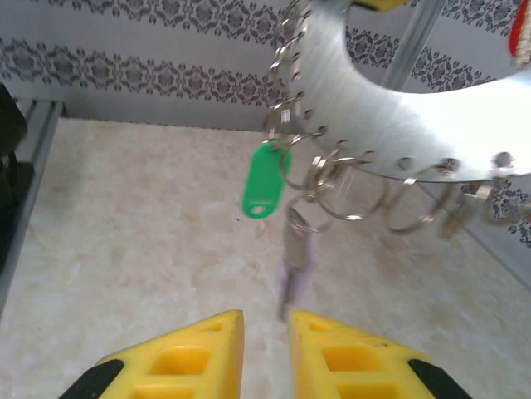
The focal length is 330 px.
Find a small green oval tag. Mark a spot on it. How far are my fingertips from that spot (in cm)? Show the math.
Where the fingertips would meet: at (267, 326), depth ~ 9.3 cm
Small green oval tag: at (264, 183), depth ~ 17.2 cm
Forward = object depth - fingertip depth = 17.2 - 9.3 = 7.9 cm
Right of the fingertips ~ -0.1 cm
Down from the fingertips ~ -4.6 cm
Total distance = sqrt(forward**2 + right**2 + down**2) = sqrt(7.9**2 + (-0.1)**2 + (-4.6)**2) = 9.1 cm
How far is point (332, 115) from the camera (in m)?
0.12
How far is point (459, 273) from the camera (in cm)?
51.3
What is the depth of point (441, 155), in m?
0.09
